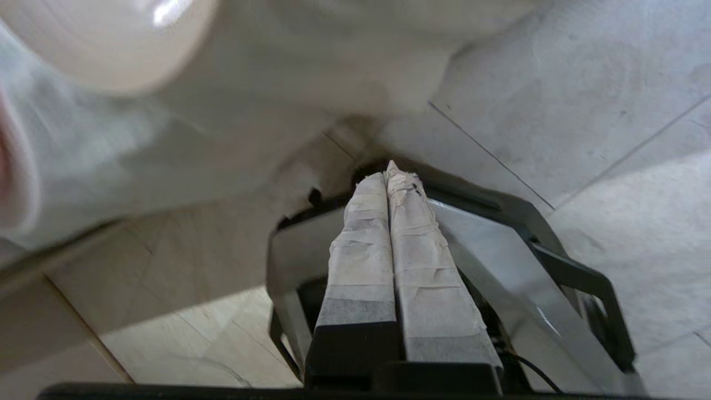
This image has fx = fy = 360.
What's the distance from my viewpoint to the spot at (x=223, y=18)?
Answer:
17.7 cm, roughly.
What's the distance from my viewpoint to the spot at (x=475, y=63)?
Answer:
58.0 cm, roughly.
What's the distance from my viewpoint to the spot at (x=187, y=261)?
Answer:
109.7 cm, roughly.
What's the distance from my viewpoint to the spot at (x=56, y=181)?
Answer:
28.7 cm, roughly.
